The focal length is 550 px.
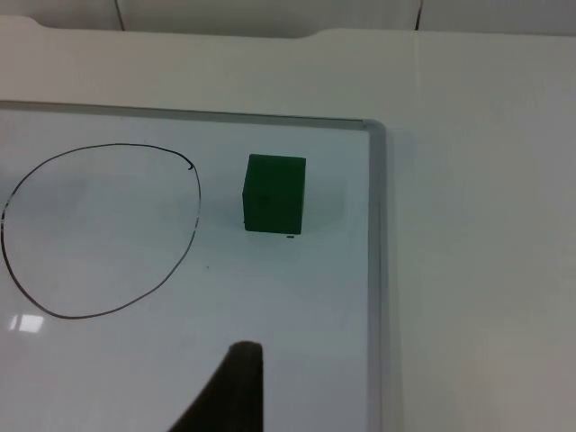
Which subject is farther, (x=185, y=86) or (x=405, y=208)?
(x=185, y=86)

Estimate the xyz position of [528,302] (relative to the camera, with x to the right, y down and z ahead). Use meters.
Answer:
(0.194, 0.057, 0.443)

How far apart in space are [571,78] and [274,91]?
34.9 cm

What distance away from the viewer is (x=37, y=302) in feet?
1.459

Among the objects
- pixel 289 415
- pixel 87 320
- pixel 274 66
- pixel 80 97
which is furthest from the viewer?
pixel 274 66

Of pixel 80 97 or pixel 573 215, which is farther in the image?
pixel 80 97

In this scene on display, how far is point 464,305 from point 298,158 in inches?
7.26

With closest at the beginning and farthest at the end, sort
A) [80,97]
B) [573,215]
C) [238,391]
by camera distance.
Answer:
[238,391] → [573,215] → [80,97]

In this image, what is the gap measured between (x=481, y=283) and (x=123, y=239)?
0.308m

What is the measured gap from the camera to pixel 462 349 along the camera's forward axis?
0.415 metres

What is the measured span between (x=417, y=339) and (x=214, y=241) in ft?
0.624

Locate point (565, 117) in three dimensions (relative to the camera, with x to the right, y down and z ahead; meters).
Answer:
(0.302, -0.124, 0.601)

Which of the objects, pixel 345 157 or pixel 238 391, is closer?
pixel 238 391

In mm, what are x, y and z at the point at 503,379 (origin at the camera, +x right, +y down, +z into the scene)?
(157, 107, 400)

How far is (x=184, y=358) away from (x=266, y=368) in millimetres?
62

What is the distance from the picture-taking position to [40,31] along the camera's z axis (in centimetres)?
73.0

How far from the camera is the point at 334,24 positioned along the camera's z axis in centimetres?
73.5

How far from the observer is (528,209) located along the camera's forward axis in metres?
0.511

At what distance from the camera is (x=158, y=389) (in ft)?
1.292

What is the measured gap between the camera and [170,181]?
0.535 m

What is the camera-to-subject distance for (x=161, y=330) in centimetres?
42.5

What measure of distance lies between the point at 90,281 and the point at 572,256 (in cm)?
40.8

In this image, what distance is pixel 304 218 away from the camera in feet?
1.645
